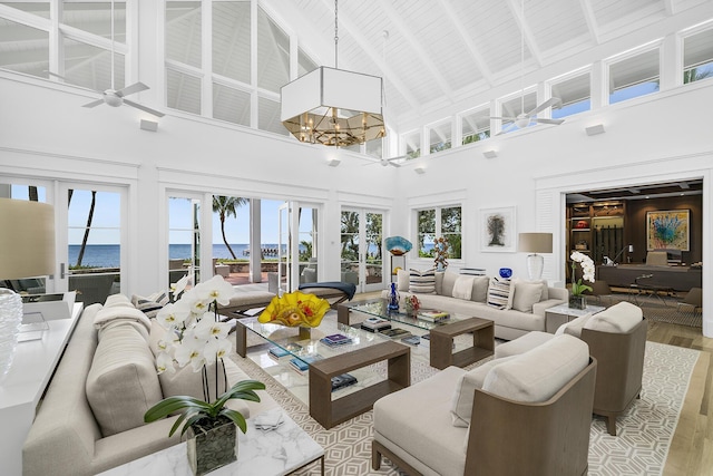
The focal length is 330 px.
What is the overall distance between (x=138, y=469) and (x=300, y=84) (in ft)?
10.2

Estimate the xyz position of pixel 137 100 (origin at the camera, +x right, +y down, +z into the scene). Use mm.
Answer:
(-3442, -2154, 5121)

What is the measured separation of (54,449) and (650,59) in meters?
7.69

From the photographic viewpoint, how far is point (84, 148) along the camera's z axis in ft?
15.3

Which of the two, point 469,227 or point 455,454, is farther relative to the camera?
point 469,227

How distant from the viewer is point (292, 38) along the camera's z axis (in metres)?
6.91

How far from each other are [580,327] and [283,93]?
3415 mm

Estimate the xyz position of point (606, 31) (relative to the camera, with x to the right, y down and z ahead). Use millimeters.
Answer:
(4088, -3369, 5324)

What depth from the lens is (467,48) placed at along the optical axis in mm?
6238

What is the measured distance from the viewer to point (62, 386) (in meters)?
1.35

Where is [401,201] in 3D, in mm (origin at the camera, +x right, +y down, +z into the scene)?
(1199, -977, 8656)

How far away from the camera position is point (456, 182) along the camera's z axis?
7.42 m

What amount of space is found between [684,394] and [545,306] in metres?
1.41

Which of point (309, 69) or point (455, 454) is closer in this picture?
point (455, 454)

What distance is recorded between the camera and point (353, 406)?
2451 millimetres

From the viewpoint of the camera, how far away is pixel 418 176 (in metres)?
8.23

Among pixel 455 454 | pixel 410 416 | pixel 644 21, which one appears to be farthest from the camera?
pixel 644 21

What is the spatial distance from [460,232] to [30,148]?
7524 millimetres

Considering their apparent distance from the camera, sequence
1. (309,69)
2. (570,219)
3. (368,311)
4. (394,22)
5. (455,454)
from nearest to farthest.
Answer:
(455,454), (368,311), (394,22), (309,69), (570,219)

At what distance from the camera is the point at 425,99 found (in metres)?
7.92

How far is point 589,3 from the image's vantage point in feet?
16.6

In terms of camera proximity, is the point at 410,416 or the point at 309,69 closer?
the point at 410,416

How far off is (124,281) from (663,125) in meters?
8.41
